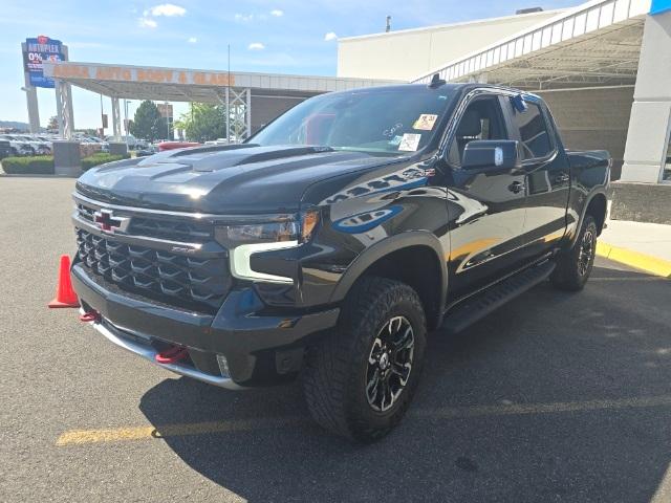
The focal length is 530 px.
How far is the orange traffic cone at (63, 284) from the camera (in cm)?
342.8
